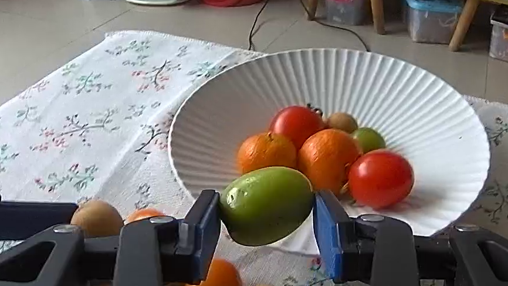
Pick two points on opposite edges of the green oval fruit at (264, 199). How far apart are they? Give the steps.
Physical size ~ 2.4 cm
Edge pixels: (252, 172), (283, 238)
Size in the image = sqrt((283 - 252)**2 + (238 - 172)**2) = 73 px
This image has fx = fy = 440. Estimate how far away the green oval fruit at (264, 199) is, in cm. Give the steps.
Distance = focal length * physical size / size in the image = 440 * 2.4 / 73 = 14.5 cm
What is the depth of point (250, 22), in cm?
131.4
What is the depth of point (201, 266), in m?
0.094
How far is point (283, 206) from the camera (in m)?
0.133
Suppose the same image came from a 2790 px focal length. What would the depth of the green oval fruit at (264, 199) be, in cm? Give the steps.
Distance = focal length * physical size / size in the image = 2790 * 2.4 / 73 = 91.7 cm
